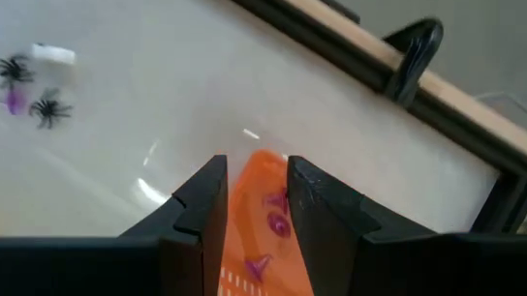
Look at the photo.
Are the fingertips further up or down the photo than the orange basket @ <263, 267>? up
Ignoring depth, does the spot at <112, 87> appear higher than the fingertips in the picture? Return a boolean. true
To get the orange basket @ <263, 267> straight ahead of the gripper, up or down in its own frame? down
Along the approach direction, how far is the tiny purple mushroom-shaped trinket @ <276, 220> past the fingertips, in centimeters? 12.5 cm
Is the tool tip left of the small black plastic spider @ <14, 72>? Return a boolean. false
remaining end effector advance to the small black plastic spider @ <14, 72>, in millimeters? 165 mm
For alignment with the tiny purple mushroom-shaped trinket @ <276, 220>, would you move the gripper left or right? right
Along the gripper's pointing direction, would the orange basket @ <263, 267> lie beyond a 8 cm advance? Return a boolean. true
